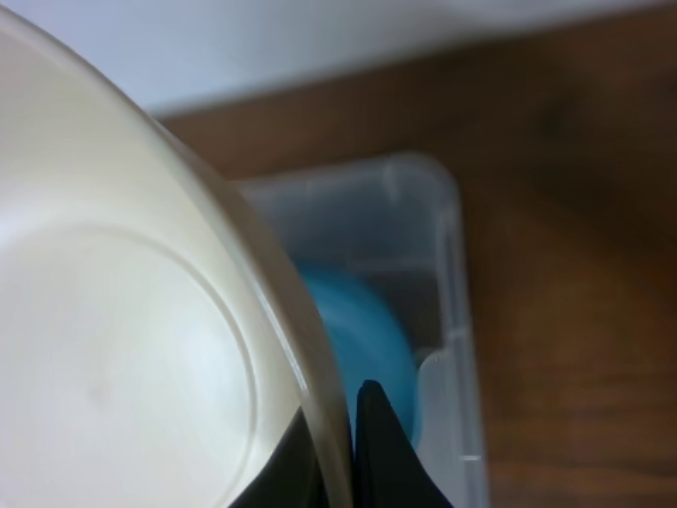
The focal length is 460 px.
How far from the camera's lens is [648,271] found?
293mm

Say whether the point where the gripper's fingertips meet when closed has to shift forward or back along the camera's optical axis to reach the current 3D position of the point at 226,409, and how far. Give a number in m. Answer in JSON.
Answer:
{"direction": "forward", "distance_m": 0.034}

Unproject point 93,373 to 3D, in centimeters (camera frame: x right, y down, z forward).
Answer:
(-7.3, 3.6, 13.7)

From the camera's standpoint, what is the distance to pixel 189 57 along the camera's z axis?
40.1cm

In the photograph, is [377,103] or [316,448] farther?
[377,103]

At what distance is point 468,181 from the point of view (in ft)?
1.14

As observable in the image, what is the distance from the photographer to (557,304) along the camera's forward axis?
30.5cm

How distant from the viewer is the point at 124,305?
0.13 meters

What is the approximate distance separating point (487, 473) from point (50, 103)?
11.97 inches

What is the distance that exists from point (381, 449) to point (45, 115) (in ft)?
0.40

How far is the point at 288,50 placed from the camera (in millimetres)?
396

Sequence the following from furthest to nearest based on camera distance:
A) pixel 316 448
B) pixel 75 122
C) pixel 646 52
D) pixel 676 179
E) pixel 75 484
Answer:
pixel 646 52, pixel 676 179, pixel 75 484, pixel 75 122, pixel 316 448

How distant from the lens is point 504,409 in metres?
0.30

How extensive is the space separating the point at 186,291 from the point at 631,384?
0.919 feet

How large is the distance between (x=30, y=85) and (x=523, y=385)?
0.30m

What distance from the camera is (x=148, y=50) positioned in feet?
1.28

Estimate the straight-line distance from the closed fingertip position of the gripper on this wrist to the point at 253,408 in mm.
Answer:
41

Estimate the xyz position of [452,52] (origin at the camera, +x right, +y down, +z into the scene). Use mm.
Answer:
(95, -167, 378)

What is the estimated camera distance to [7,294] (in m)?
0.14

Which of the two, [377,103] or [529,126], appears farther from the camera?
[377,103]

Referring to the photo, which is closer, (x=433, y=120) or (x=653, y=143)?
(x=653, y=143)

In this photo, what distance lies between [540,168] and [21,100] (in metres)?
0.31

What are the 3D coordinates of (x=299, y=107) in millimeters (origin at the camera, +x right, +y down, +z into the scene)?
(-35, -132, 413)

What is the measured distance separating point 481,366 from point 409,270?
8.3 cm

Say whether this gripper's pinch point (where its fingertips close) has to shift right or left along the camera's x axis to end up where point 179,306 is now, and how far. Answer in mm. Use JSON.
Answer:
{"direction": "left", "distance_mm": 45}

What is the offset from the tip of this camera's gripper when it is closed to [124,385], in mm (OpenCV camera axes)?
(-64, 5, 40)

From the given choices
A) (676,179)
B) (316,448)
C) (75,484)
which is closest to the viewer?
(316,448)
